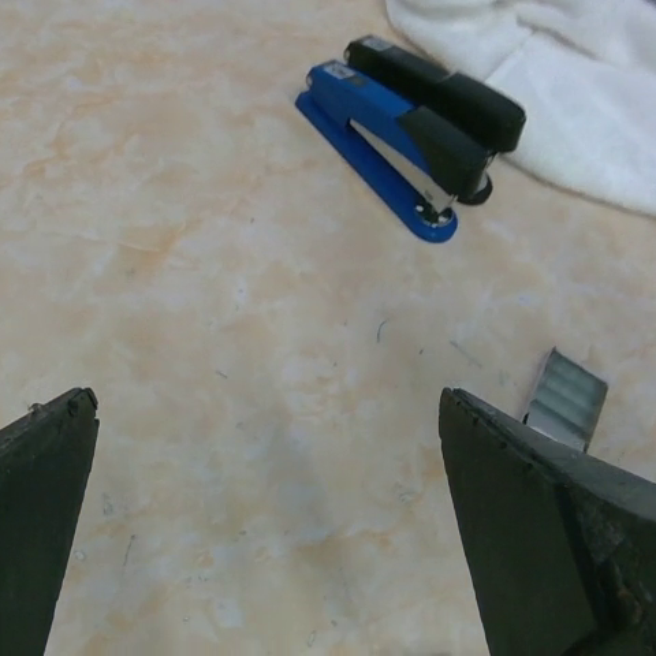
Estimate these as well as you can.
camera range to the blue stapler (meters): 0.369
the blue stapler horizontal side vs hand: right
